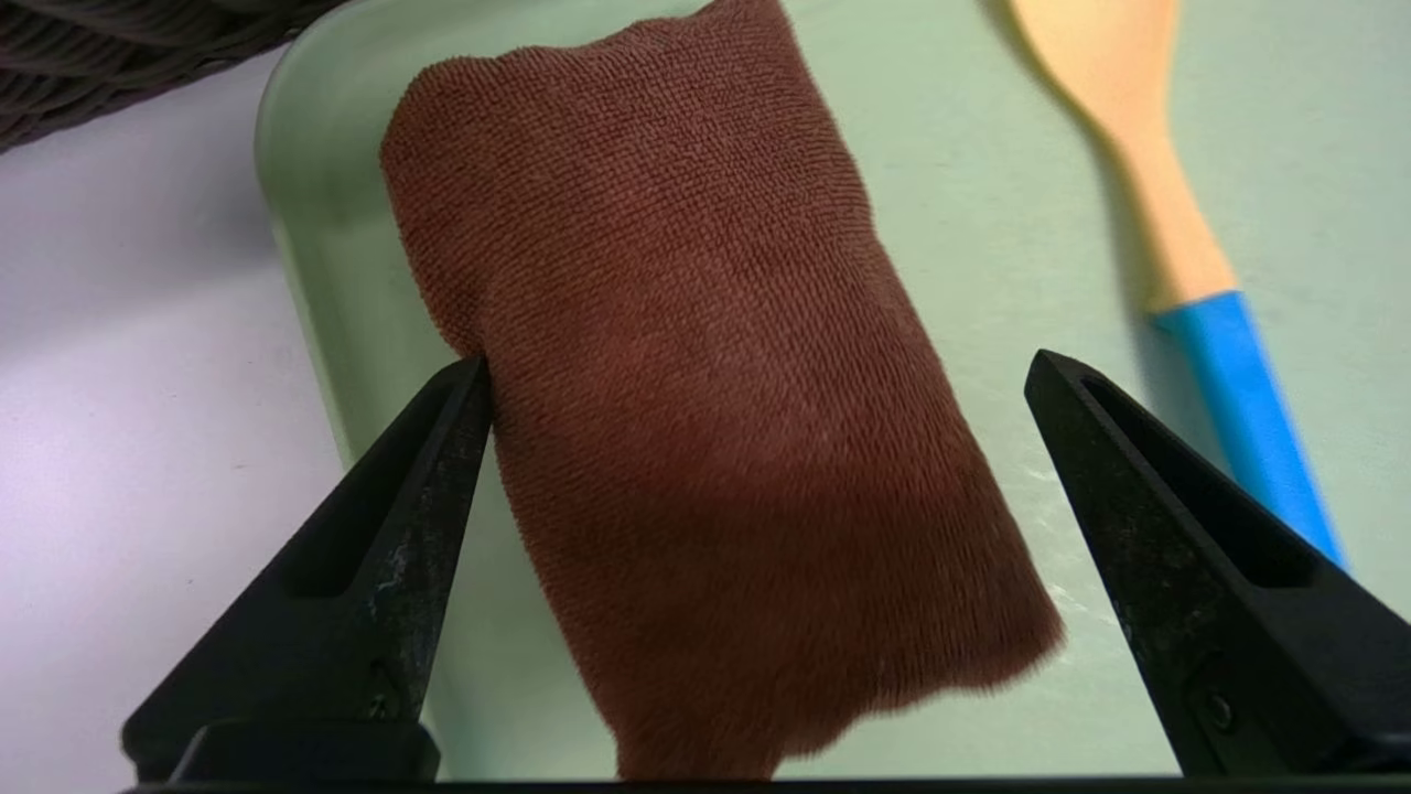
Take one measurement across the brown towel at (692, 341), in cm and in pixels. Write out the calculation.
Real span ≈ 11.9 cm
Edge pixels: (571, 48), (850, 723)
Span in the image = √((850 - 571)² + (723 - 48)²) = 730 px
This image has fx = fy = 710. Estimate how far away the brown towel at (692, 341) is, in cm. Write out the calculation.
Distance = focal length × real span / span in the image = 710 × 11.9 / 730 = 11.6 cm
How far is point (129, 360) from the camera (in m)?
0.17
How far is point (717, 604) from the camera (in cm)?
11.0
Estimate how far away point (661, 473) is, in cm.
10.9
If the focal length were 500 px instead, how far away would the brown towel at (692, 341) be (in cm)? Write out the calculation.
Distance = focal length × real span / span in the image = 500 × 11.9 / 730 = 8.2 cm
